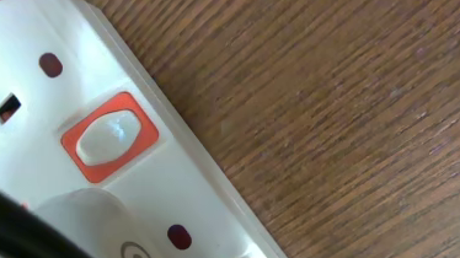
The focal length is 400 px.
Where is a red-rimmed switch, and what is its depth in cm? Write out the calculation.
Pixel: (116, 133)
Edge pixels: (75, 162), (143, 113)
Size in the image = sqrt((143 - 75)^2 + (162 - 113)^2) = 84 px
Physical size: about 2.1 cm
Depth = focal length * physical size / size in the image = 400 * 2.1 / 84 = 10.0 cm
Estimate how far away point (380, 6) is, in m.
0.105
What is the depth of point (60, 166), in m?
0.102
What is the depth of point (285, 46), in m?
0.112
